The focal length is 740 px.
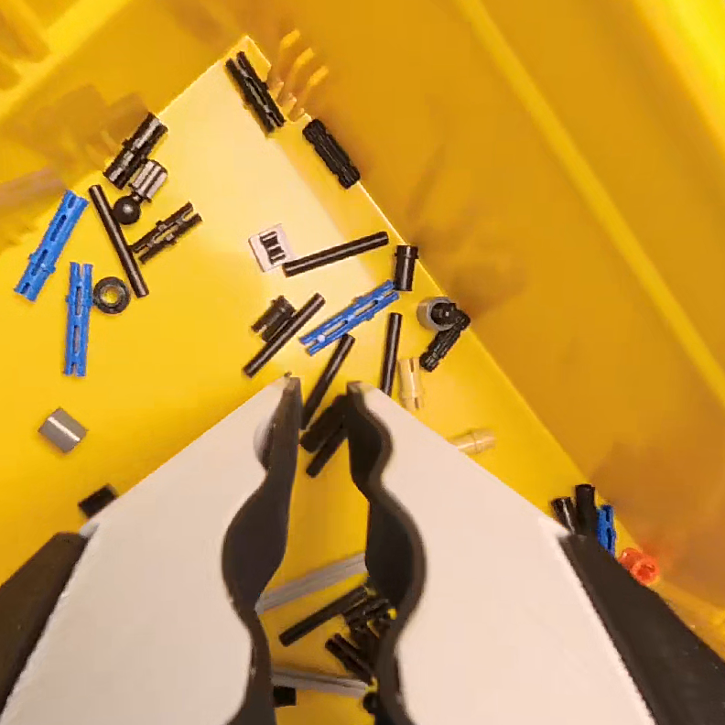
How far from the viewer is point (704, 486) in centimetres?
13.3

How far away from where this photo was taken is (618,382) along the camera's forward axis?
0.132m

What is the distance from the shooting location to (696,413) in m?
0.117

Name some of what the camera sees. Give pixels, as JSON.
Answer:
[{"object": "thin black pin", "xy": [333, 365]}]

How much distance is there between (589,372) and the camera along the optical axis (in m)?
0.139

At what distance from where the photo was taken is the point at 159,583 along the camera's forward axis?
84 mm

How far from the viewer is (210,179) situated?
161 mm

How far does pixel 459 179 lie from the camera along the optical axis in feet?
0.420

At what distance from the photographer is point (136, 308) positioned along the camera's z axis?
16.0cm
